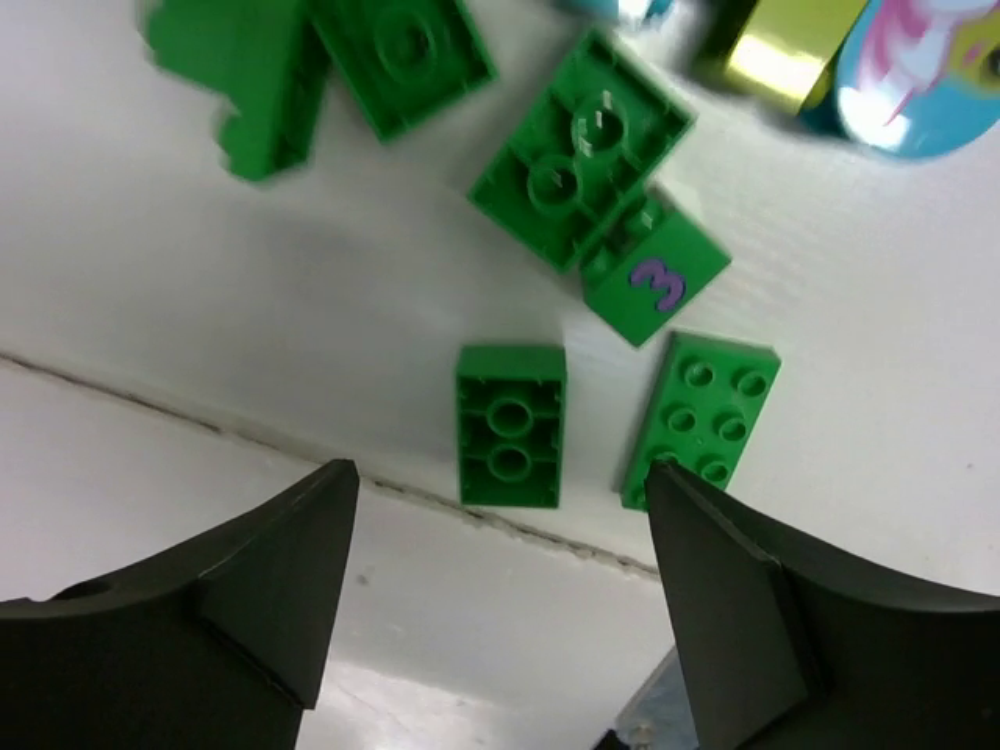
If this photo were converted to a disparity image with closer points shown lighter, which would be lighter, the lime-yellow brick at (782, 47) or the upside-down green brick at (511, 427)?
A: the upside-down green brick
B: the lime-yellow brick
B

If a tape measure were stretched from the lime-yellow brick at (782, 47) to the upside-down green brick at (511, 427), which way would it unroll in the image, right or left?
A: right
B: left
B

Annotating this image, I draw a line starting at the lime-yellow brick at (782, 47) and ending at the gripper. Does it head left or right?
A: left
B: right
A

